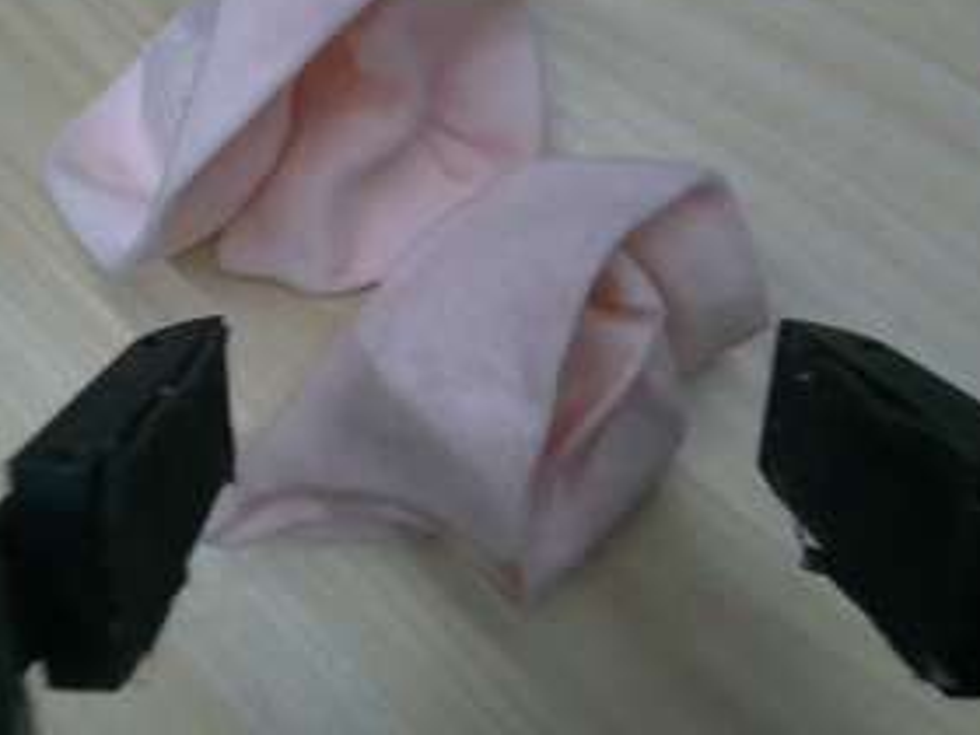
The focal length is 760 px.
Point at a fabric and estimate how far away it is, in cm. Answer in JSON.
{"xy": [320, 110], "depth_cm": 13.8}
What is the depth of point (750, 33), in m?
0.15
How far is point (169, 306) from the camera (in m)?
0.16
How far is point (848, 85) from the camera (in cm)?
14.9
